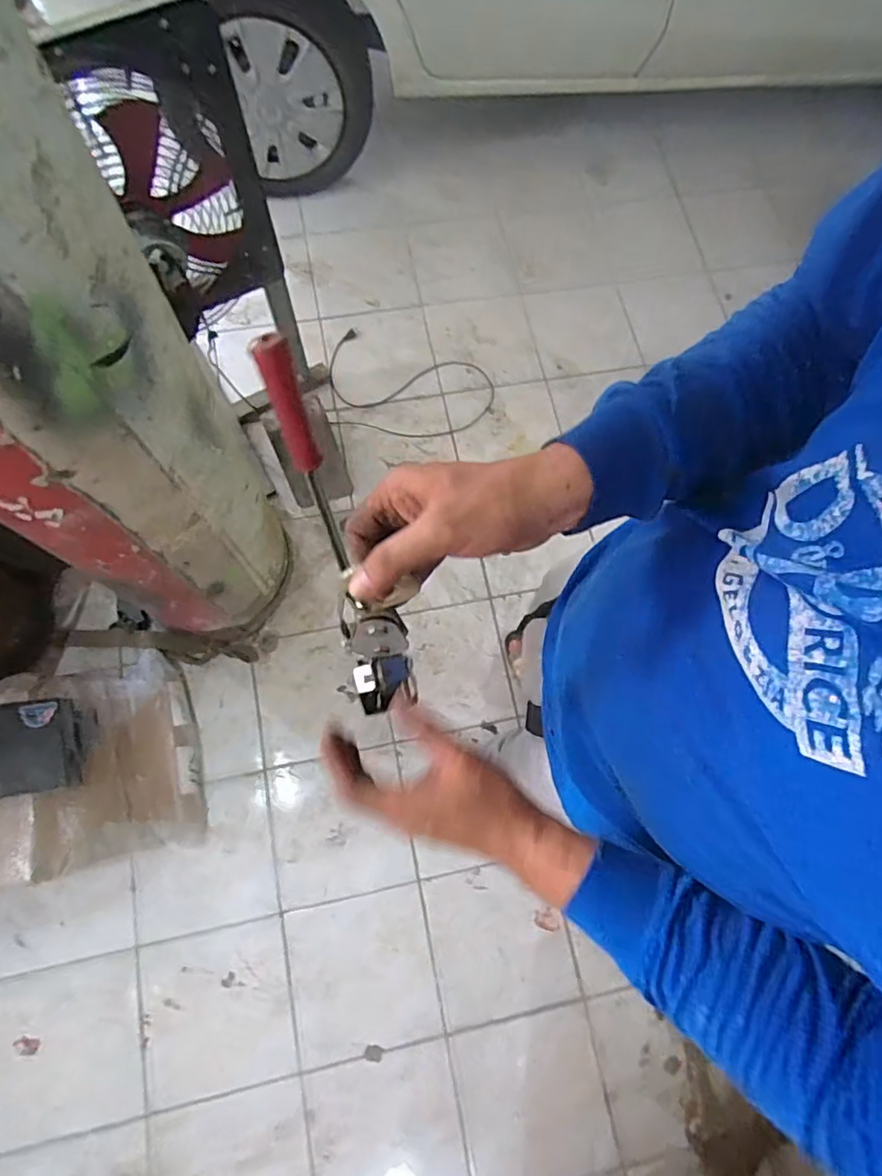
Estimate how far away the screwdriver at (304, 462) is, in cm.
46.8
